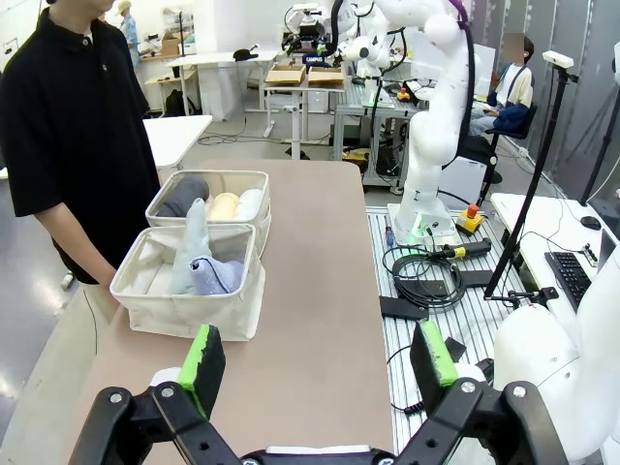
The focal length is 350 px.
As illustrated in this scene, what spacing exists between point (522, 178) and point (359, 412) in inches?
130.83

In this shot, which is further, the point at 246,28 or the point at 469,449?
the point at 246,28

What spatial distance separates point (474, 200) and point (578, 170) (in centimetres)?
134.7

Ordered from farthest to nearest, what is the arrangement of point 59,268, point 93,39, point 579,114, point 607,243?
point 579,114, point 59,268, point 607,243, point 93,39

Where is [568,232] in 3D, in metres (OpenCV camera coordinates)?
(1.005, -0.020, 1.103)

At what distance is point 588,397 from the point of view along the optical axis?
11.14 inches

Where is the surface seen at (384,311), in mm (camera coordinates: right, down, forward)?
(200, 198, 909)

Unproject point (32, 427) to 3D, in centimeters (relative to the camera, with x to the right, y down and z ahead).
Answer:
(-137.2, 94.5, 115.4)

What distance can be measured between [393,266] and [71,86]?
3.188 feet

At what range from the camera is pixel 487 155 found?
2.146m

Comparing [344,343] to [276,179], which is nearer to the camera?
[344,343]

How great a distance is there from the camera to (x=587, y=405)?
281 mm

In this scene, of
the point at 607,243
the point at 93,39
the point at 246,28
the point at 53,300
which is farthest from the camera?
the point at 246,28

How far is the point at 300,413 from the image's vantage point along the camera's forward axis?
561mm

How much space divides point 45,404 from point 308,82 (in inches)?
102.91

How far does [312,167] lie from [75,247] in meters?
0.835

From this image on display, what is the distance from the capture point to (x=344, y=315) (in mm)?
733

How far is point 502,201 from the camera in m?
1.215

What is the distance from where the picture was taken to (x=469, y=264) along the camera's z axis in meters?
1.058

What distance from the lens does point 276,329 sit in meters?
0.701

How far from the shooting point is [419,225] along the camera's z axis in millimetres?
1129

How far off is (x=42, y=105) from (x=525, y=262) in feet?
4.530

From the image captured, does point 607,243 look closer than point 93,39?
No
